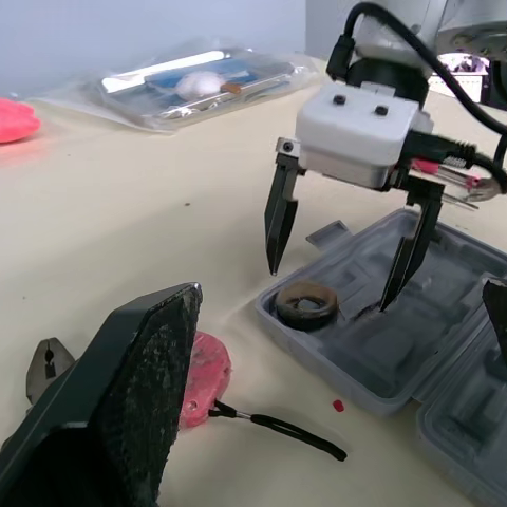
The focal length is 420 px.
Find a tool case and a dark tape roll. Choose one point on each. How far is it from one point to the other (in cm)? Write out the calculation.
Tool case: at (428, 351), depth ≈ 25.9 cm
Dark tape roll: at (306, 305), depth ≈ 27.9 cm
Gap across the image ≈ 8.0 cm
Depth gap = 27.9 - 25.9 = 2.0 cm
Total distance = √(gap across the image² + depth gap²) = √(8.0² + 2.0²) = 8.2 cm
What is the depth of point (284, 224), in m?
0.278
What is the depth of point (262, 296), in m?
0.278
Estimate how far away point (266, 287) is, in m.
0.305
